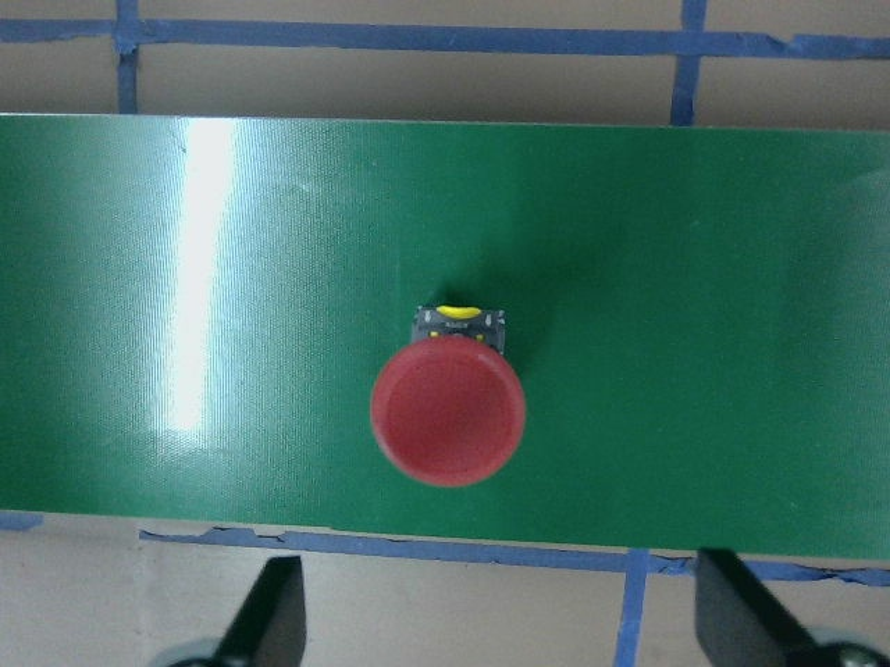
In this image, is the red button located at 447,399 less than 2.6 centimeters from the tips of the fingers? no
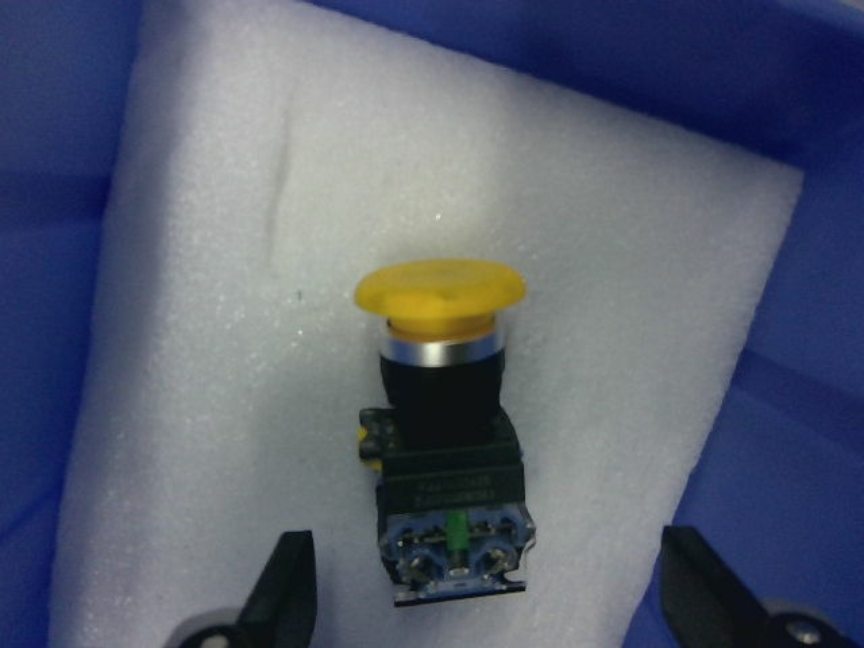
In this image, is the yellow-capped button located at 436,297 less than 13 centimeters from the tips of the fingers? yes
